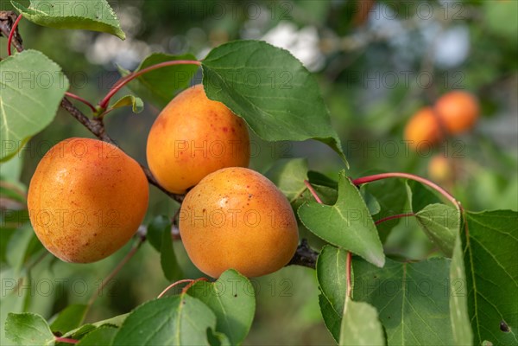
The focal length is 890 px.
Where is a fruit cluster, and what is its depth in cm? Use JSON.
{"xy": [180, 163], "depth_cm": 34.3}
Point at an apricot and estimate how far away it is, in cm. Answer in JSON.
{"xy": [86, 200], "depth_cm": 32.0}
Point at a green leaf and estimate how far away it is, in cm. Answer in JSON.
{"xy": [268, 92], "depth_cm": 34.7}
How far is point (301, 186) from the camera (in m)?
0.36
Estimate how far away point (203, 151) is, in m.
0.34
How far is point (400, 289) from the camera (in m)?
0.32
